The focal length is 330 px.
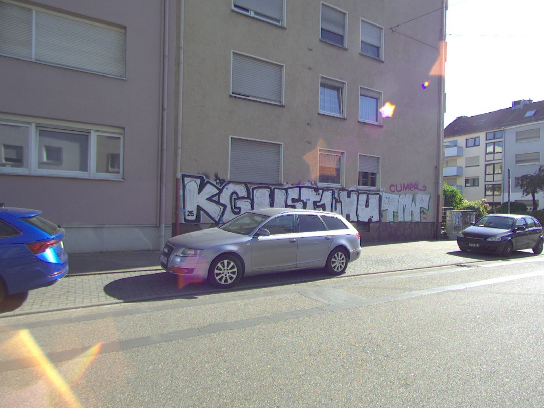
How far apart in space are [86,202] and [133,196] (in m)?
1.19

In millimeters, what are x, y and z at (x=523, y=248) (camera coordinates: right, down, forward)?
(10023, 1706, 13319)

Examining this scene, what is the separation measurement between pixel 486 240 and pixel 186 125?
10770mm

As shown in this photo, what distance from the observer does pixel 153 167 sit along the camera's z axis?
9.90 metres

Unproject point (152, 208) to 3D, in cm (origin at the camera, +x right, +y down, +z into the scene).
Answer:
(-354, 12, 990)

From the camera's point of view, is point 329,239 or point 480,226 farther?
point 480,226

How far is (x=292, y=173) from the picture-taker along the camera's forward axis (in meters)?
12.4

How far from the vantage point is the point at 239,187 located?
37.3ft

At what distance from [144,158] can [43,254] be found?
5.15m

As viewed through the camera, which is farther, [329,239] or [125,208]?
[125,208]

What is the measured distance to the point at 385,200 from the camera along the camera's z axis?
49.3 ft

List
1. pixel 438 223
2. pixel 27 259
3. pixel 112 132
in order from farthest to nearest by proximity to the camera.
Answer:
pixel 438 223, pixel 112 132, pixel 27 259

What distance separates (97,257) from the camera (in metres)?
8.25

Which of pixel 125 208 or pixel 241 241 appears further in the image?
pixel 125 208

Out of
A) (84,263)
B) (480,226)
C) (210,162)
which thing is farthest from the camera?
(480,226)

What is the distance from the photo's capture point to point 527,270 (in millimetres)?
8369

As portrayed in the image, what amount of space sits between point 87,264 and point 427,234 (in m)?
15.0

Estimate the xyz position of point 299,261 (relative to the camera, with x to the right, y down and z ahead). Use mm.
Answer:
(590, 1214, 7283)

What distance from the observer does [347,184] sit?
13.8 metres

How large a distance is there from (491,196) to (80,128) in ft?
165

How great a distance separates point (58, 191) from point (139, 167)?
2.09 metres

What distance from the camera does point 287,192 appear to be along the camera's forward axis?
12.4 m

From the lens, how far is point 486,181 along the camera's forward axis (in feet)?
151
